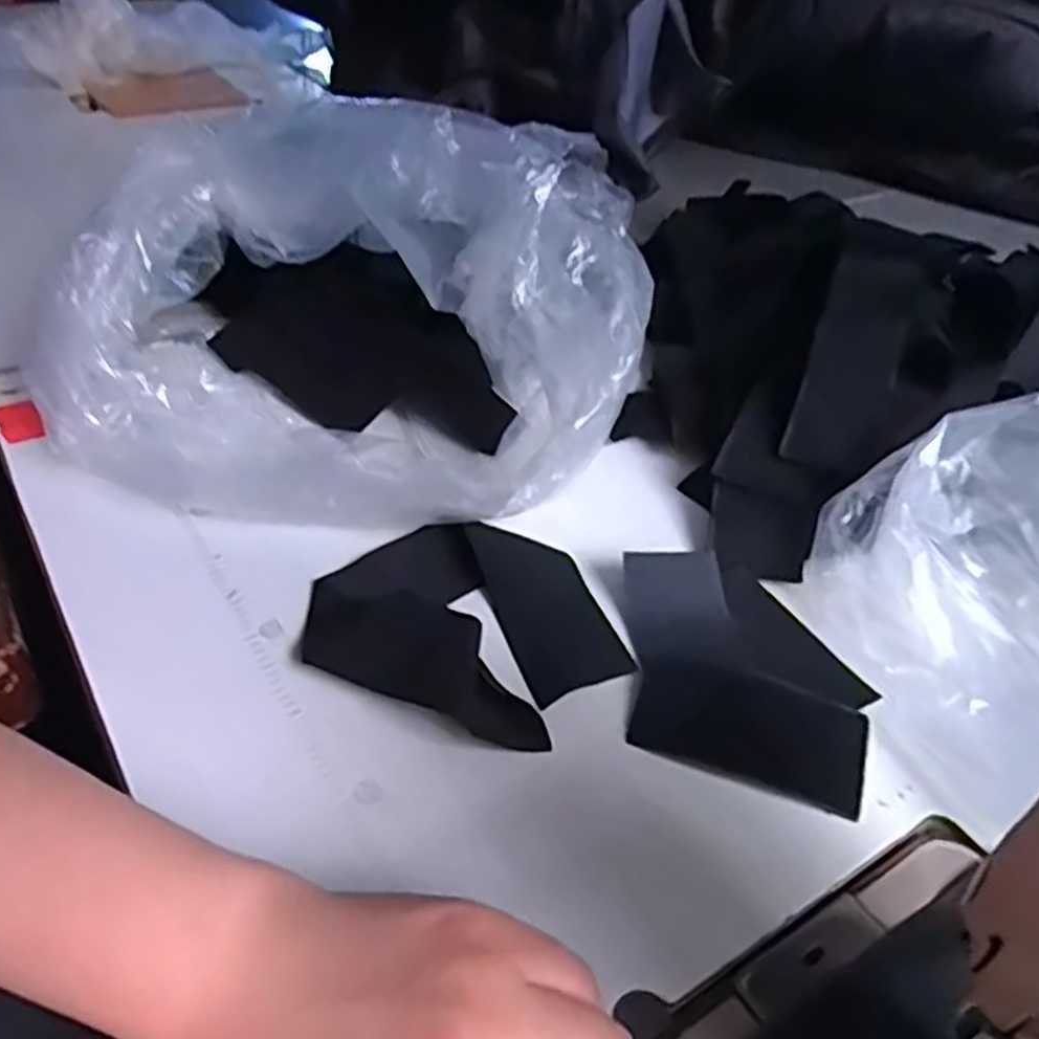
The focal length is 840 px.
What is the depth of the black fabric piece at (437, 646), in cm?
40.7
